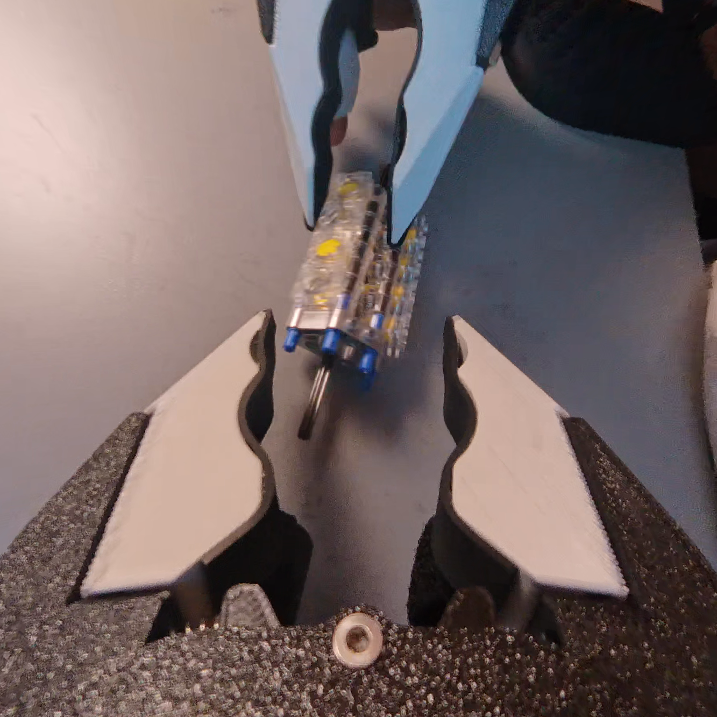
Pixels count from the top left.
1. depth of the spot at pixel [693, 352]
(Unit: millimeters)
243mm
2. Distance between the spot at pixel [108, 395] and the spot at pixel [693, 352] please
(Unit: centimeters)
29.3cm
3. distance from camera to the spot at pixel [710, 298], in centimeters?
24.4cm
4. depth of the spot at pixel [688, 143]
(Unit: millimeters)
310mm
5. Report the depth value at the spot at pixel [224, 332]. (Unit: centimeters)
17.5cm
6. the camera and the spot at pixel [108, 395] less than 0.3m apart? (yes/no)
Yes
